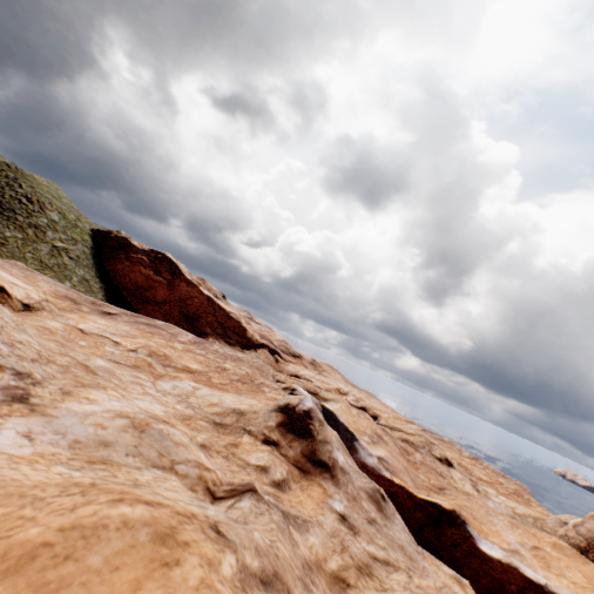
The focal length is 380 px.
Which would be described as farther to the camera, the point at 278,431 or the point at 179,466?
the point at 278,431

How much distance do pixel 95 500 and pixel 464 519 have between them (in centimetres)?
2372

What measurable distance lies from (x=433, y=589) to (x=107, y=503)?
40.4 feet

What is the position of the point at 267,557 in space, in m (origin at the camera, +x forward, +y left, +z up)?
(8.47, 0.66, -5.94)

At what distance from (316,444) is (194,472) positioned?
856 cm

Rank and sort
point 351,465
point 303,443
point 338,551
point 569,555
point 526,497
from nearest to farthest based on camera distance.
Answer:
point 338,551 < point 303,443 < point 351,465 < point 569,555 < point 526,497

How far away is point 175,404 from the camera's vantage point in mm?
19814

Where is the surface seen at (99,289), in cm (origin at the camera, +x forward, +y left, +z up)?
(4136, 2123, 69)

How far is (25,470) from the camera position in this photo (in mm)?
8269

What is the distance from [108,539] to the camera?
6526mm

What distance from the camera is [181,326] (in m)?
44.1

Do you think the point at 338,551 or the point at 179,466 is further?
the point at 338,551

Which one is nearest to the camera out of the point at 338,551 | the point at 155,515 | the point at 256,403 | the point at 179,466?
the point at 155,515

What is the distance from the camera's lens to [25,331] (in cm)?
1570

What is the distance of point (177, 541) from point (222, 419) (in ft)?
42.9

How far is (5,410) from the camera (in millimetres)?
10476

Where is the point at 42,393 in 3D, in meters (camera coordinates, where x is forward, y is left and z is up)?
(12.03, 7.94, -3.08)

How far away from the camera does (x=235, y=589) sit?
6.76 metres

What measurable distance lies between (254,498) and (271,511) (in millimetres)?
748

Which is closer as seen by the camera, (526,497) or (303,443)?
(303,443)

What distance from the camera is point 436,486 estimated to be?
3135 centimetres

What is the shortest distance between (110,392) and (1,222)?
31.1 meters

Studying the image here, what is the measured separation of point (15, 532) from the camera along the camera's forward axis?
6.11 meters
